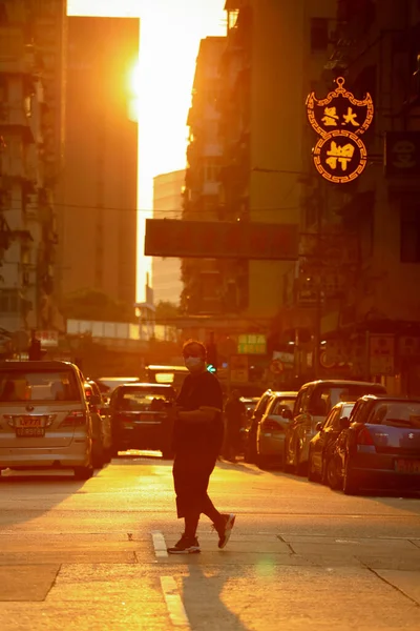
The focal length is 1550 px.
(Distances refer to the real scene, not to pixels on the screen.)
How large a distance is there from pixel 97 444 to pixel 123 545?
16.2 meters

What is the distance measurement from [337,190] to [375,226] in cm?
721

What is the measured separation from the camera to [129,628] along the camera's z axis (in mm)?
8336

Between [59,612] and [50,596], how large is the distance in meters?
0.66

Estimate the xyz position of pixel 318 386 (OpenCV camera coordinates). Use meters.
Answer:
(2.05, 1.34, 29.19)

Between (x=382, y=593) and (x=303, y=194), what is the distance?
208 feet

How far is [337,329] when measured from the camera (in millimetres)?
52469

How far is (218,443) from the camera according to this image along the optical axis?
1233cm

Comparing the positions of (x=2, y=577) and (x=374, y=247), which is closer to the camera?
(x=2, y=577)

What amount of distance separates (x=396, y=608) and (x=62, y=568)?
2.81 metres

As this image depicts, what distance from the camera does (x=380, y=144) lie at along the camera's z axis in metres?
45.4

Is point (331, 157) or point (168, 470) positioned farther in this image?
point (331, 157)

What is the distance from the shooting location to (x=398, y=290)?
148ft

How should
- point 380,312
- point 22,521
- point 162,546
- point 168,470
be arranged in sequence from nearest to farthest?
1. point 162,546
2. point 22,521
3. point 168,470
4. point 380,312

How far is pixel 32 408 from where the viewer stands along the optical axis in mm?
23969

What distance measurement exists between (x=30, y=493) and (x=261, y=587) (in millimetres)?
10442

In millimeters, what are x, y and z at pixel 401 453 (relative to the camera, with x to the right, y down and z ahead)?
(2702, 1947, 21812)

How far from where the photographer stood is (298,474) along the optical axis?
29.4 m

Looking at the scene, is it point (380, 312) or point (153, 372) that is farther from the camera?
point (153, 372)

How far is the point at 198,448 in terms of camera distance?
483 inches

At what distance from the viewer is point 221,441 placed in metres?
12.3

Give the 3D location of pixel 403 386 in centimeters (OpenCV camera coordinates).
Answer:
(584, 214, 4666)

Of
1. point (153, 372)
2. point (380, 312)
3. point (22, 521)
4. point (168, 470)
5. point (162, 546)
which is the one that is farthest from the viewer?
point (153, 372)
